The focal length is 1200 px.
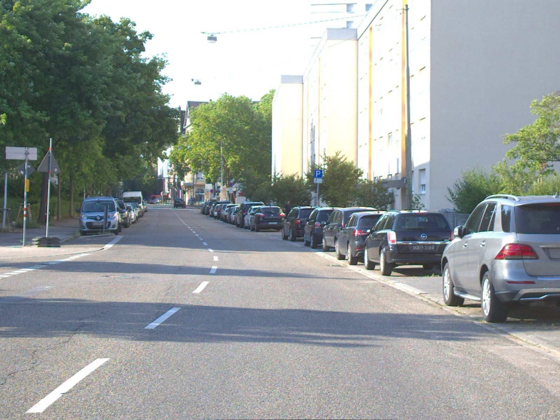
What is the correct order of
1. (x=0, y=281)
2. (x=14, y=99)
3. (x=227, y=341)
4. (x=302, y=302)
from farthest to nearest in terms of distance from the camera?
(x=14, y=99), (x=0, y=281), (x=302, y=302), (x=227, y=341)

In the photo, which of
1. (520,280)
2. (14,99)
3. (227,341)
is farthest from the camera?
(14,99)

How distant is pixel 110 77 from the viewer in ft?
145

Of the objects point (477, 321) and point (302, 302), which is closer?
point (477, 321)

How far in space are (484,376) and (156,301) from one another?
8.45 metres

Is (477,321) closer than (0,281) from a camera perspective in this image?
Yes

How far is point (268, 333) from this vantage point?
1460cm

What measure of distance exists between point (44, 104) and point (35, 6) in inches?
153

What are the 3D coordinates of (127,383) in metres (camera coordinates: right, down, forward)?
(-1.29, 1.45, 10.15)

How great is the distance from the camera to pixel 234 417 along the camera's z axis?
864 cm

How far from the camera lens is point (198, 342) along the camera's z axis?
528 inches

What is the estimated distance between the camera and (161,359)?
11.7 metres

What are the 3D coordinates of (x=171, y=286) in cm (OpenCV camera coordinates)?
(-200, 140, 2215)

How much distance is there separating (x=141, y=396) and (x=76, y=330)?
509cm

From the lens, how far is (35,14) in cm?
4206

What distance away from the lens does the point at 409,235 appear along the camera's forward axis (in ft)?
88.0

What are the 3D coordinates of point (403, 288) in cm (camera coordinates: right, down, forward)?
(246, 156, 2390)

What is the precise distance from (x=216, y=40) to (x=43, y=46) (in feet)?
41.4

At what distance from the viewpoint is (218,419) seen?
28.0 feet

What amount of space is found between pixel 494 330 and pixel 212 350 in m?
4.76

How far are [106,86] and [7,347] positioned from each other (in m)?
32.1

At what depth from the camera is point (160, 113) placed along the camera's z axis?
68.3m
